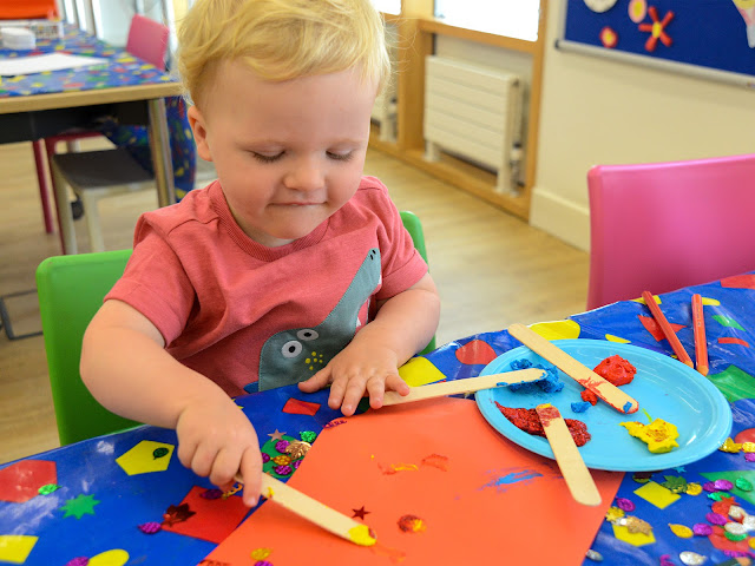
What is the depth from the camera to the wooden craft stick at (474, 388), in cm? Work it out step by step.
Opposite edges: (383, 399), (546, 373)
Real size across the line of sight ≈ 15.3 cm
Size in the image = √((546 - 383)² + (399 - 373)²) = 165 px
Focal length ≈ 730 px
Distance = focal length · real size / size in the image = 730 · 15.3 / 165 = 67.7 cm
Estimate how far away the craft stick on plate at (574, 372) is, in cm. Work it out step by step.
Opposite edges: (510, 325), (636, 411)
Real size across the line of sight ≈ 14.7 cm
Size in the image = √((636 - 510)² + (411 - 325)²) = 153 px
Distance = focal length · real size / size in the image = 730 · 14.7 / 153 = 70.1 cm
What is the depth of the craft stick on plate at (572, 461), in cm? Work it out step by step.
Opposite edges: (542, 404), (591, 506)
Real size across the line of sight ≈ 8.9 cm
Size in the image = √((591 - 542)² + (506 - 404)²) = 113 px
Distance = focal length · real size / size in the image = 730 · 8.9 / 113 = 57.5 cm
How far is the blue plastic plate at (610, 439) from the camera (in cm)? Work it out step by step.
Opposite edges: (475, 394), (731, 432)
Real size across the line of sight ≈ 23.2 cm
Size in the image = √((731 - 475)² + (432 - 394)²) = 259 px
Distance = focal length · real size / size in the image = 730 · 23.2 / 259 = 65.4 cm
